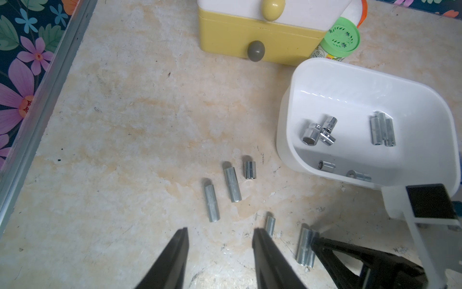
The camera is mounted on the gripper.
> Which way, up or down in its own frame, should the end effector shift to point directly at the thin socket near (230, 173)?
down
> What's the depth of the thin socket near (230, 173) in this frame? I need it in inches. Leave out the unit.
9.6
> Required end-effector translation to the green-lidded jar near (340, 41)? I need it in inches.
right by 7.7, up by 4.4 and forward by 10.0
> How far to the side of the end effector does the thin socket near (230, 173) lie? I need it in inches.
right by 0.3
